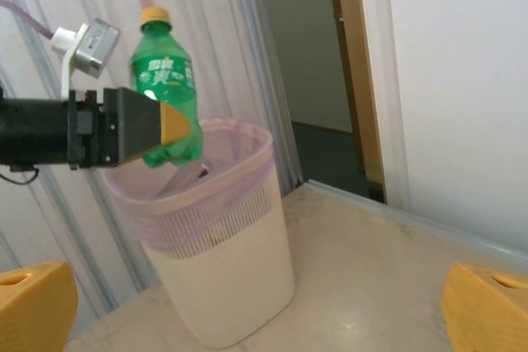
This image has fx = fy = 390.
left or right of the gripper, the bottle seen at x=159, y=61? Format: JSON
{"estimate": "left"}
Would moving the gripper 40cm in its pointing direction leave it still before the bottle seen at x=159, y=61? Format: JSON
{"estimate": false}
